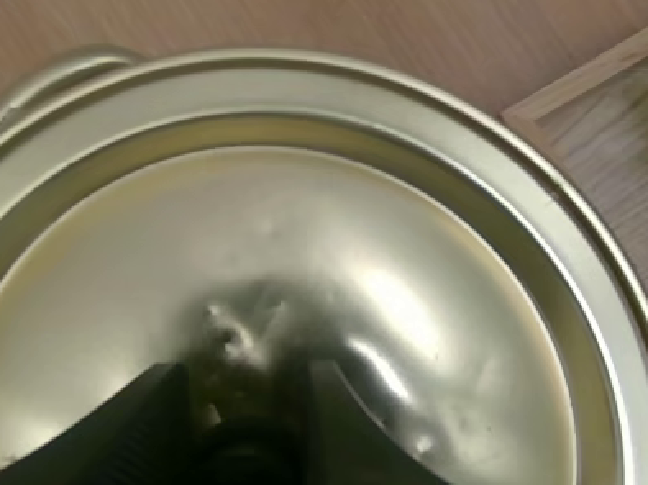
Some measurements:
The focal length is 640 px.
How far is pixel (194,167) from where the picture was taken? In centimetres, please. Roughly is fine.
Approximately 14 centimetres.
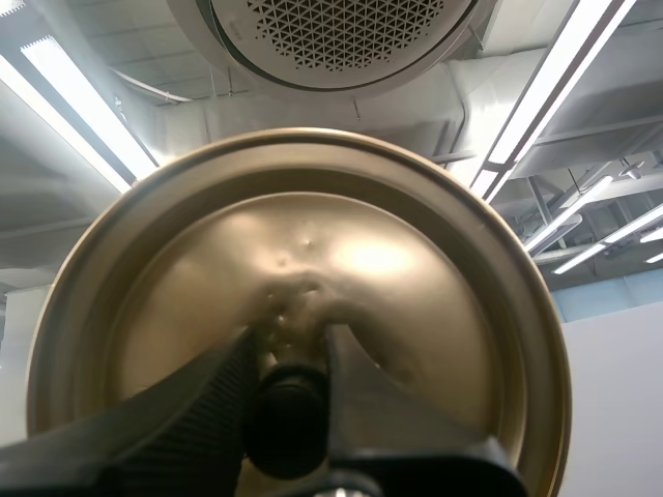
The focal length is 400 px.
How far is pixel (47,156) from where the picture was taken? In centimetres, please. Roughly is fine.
Approximately 192 centimetres.
